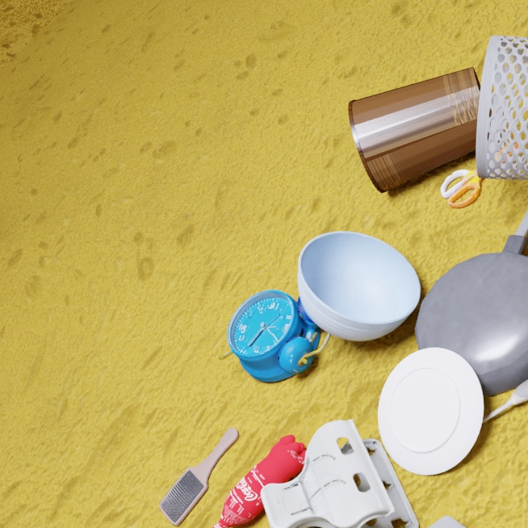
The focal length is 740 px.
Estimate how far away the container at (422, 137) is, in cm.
99.3
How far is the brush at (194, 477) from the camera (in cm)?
92.5
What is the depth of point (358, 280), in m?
0.857
